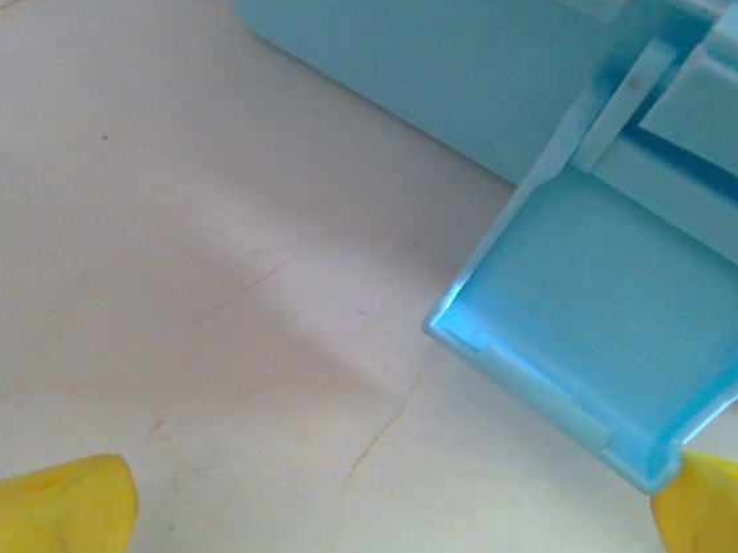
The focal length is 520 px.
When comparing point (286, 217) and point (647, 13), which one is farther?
point (286, 217)

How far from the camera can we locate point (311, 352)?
4.58 inches

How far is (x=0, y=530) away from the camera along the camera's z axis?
67 mm

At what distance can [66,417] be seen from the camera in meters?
0.116

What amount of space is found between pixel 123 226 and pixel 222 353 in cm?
4.2

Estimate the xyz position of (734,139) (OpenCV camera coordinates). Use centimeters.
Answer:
(4.6, -1.7, 6.3)

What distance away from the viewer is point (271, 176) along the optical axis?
0.129 metres

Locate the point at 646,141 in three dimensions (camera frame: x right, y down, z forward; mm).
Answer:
(40, -20, 74)

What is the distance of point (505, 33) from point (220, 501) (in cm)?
10.5

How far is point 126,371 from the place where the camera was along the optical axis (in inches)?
4.66

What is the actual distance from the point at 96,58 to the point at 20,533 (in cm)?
12.3

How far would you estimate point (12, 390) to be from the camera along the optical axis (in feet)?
0.390

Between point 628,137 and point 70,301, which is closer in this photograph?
point 628,137

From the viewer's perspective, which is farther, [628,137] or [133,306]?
[133,306]

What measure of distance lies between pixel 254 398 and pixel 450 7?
86mm

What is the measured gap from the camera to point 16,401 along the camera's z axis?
118mm

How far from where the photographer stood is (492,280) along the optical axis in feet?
0.309

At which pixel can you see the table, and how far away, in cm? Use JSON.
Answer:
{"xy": [158, 237], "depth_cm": 12.7}
